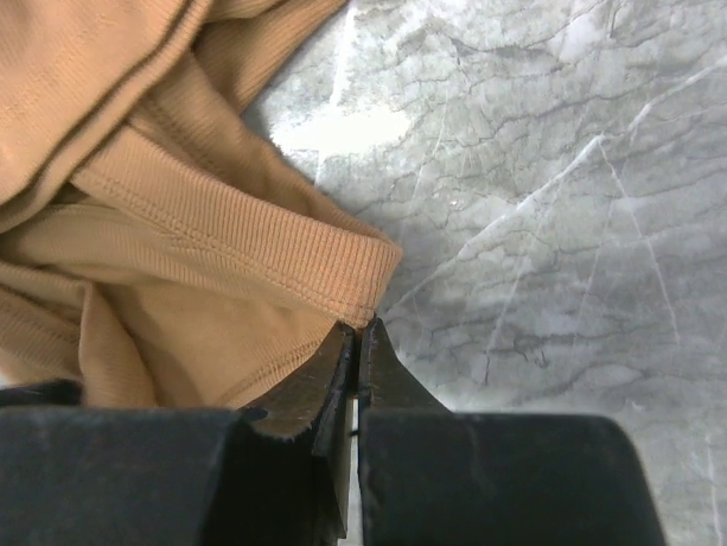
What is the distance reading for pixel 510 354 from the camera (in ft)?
0.516

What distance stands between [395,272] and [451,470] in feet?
0.434

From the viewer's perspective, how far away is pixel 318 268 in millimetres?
132

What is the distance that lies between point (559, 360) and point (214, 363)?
0.406 feet

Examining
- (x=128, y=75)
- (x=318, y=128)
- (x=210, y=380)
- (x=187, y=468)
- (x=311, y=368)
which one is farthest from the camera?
(x=210, y=380)

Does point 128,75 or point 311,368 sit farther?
point 128,75

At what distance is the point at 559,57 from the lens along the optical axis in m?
0.133

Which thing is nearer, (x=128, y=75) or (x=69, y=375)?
(x=128, y=75)

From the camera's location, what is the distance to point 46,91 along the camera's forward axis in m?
0.139

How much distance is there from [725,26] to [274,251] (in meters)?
0.136

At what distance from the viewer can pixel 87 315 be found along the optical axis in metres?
0.172

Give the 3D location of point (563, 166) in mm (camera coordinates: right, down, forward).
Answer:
(61, -32, 139)

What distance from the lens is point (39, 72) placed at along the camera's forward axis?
139 mm

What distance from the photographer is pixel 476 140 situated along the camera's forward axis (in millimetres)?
145

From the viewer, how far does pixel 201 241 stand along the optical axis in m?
0.144

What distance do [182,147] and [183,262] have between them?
0.122ft

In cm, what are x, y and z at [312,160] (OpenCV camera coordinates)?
(-1.8, -3.9, 16.2)

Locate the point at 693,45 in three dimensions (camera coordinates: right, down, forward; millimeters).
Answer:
(90, -62, 123)

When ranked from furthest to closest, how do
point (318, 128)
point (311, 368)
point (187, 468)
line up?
point (318, 128) > point (311, 368) > point (187, 468)

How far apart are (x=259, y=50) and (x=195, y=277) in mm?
77

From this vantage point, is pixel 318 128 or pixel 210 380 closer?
pixel 318 128

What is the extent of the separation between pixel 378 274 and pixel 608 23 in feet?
0.314

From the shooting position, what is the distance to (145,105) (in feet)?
0.474
